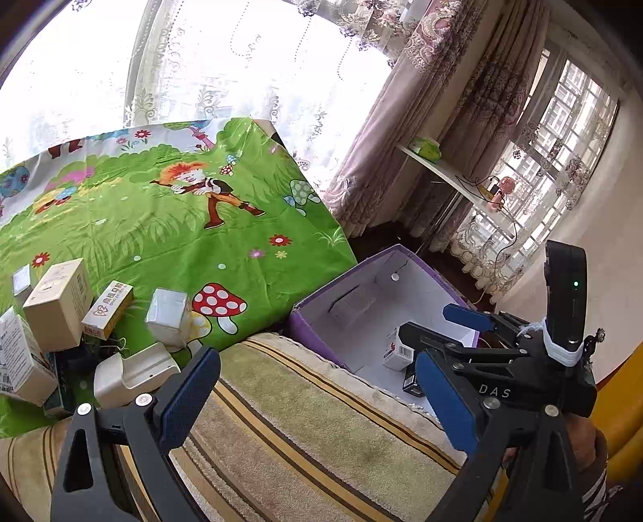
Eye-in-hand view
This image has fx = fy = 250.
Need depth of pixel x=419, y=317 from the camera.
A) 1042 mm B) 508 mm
B
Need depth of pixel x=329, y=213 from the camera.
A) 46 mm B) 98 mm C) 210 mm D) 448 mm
D
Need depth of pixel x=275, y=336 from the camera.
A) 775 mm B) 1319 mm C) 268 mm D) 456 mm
C
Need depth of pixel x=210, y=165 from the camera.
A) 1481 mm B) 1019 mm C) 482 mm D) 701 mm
C
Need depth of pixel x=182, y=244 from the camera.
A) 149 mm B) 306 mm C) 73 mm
B
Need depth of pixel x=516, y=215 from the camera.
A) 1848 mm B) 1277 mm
B
